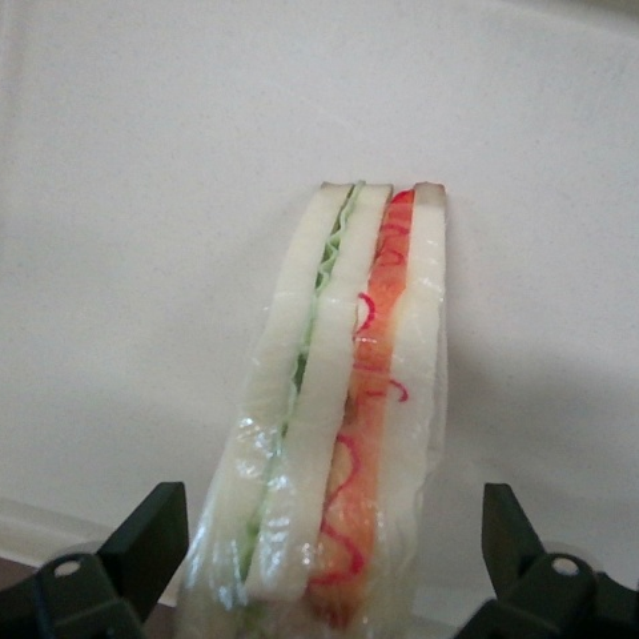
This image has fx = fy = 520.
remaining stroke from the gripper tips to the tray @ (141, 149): 4.9 centimetres
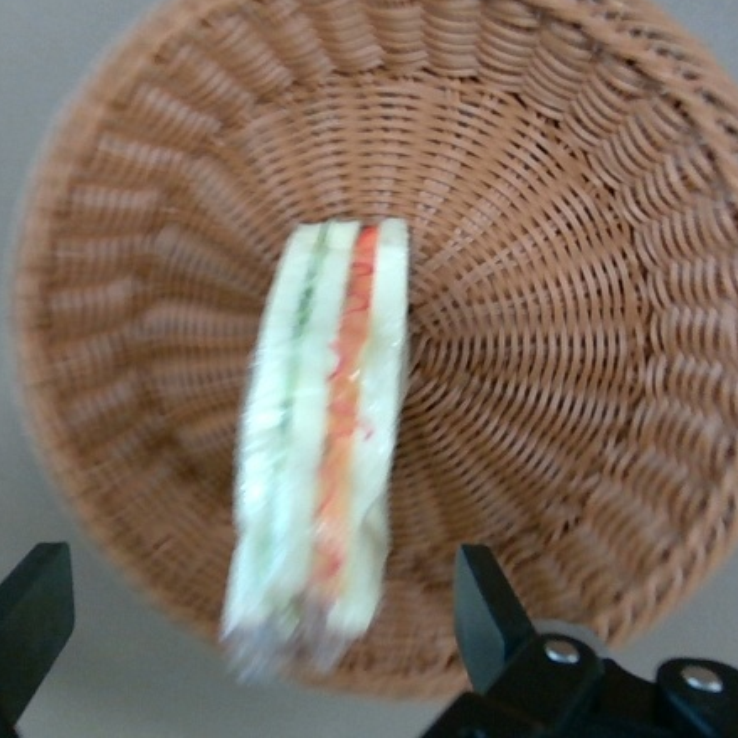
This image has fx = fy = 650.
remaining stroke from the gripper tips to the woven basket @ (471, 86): 11.5 centimetres
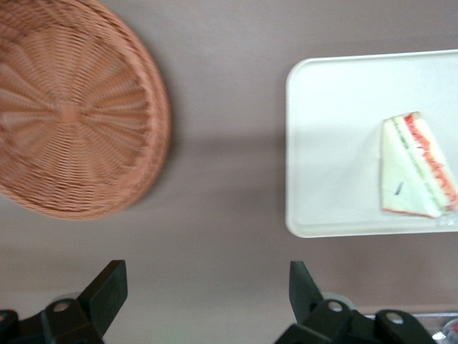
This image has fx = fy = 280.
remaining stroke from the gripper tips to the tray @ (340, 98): 23.9 centimetres
